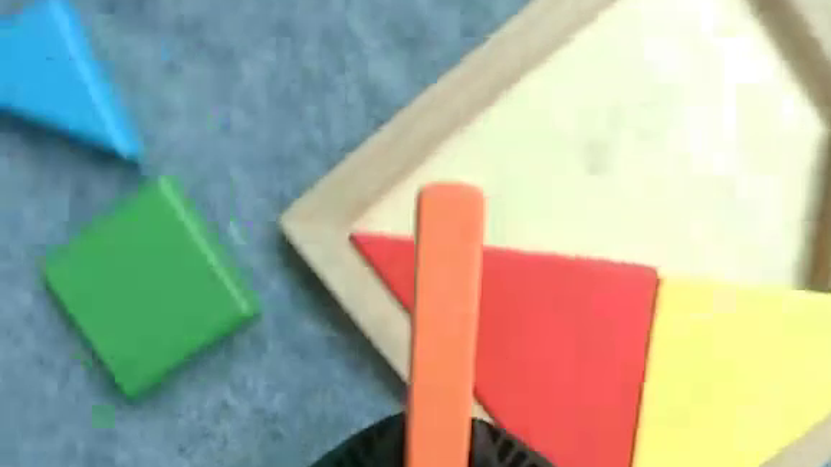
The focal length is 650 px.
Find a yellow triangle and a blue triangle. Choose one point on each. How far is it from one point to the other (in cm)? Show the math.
Yellow triangle: pixel (761, 371), depth ≈ 14.4 cm
Blue triangle: pixel (65, 76), depth ≈ 13.5 cm
Difference across the image ≈ 16.1 cm
Depth difference = 14.4 − 13.5 = 0.9 cm
Straight-line distance = √(difference across the image² + depth difference²) = √(16.1² + 0.9²) = 16.1 cm
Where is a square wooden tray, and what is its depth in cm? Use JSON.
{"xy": [324, 206], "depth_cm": 14.2}
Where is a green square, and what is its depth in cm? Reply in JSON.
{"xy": [144, 283], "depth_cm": 14.2}
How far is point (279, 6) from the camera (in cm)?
14.3
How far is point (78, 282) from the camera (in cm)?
14.2
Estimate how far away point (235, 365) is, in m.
0.154
